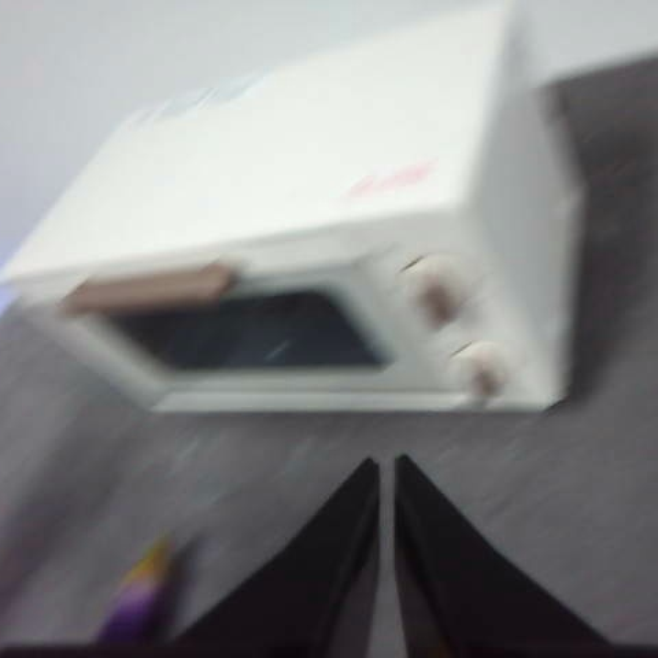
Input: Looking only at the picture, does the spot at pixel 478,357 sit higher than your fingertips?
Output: yes
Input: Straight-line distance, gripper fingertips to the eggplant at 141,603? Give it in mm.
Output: 393
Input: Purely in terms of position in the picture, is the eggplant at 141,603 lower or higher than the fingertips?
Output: lower
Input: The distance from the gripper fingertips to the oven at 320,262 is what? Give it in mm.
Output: 223
